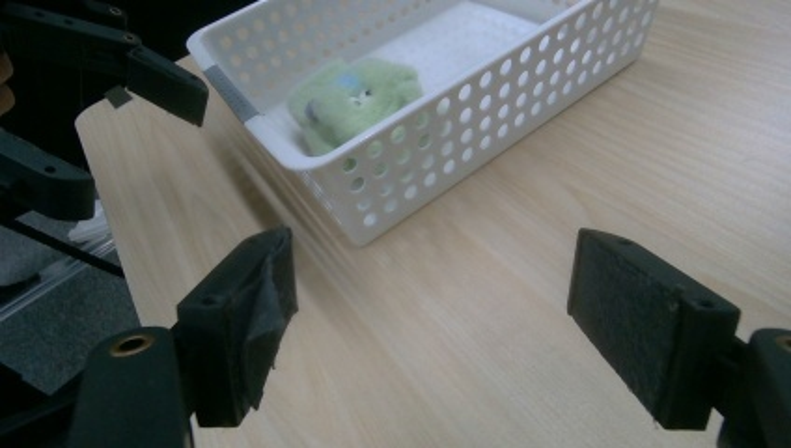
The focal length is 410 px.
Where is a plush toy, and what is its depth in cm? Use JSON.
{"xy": [355, 94], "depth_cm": 27.5}
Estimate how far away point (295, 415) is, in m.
0.20
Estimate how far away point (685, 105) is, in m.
0.27
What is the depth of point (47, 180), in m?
0.14
